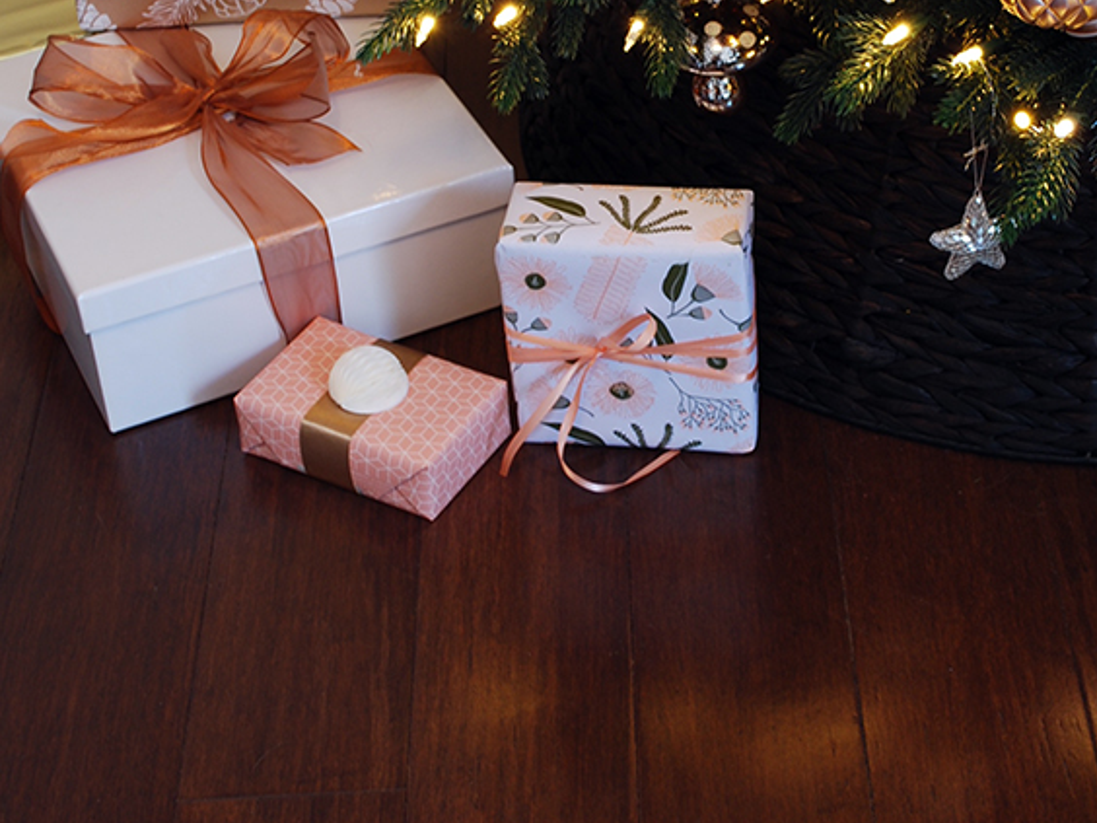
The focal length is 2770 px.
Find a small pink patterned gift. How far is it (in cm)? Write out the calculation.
Position in the image: (382, 438)
Endpoints: (236, 397), (500, 442)
Size in pixels = √((500 − 236)² + (442 − 397)²) = 268 px
Real size ≈ 20.2 cm
Depth = focal length × real size ÷ size in pixels = 2770 × 20.2 ÷ 268 = 208.8 cm
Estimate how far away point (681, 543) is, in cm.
206.1
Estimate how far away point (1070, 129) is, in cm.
184.9
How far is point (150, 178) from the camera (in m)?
2.177
